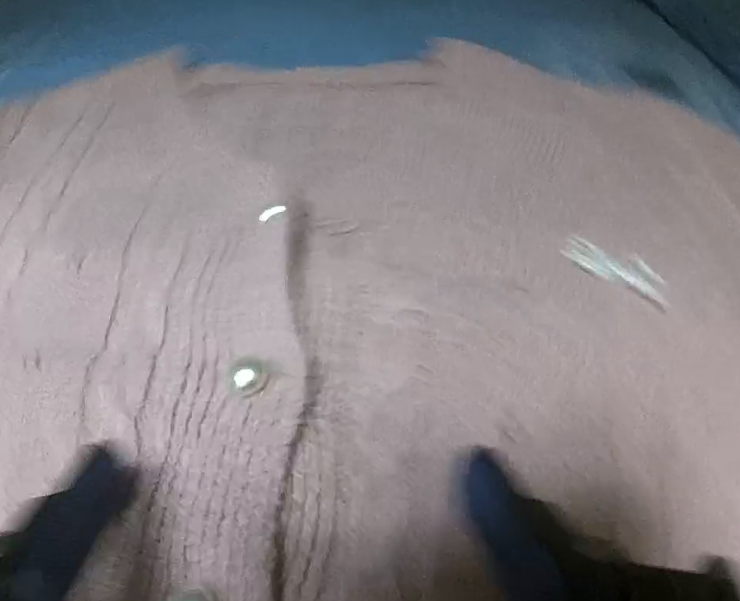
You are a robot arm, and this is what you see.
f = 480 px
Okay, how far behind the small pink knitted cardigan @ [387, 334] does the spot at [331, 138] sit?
6.0 cm

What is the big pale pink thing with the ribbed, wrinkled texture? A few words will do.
A knitted cardigan

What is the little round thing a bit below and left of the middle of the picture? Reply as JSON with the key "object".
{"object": "shiny pearl-like button"}

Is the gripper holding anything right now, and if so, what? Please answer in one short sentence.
The gripper's two dark fingers are apart and don't appear to be holding anything.

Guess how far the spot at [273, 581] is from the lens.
9.7 cm

